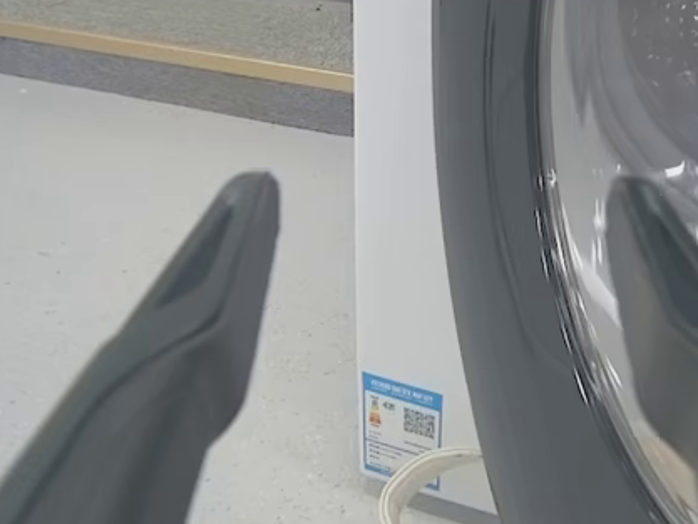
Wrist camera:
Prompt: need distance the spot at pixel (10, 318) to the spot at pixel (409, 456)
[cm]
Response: 54.6 cm.

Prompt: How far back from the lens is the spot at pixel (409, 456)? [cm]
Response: 71.5 cm.

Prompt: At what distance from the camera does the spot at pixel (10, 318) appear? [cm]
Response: 103.3 cm.

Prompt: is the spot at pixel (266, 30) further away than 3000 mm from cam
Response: No.

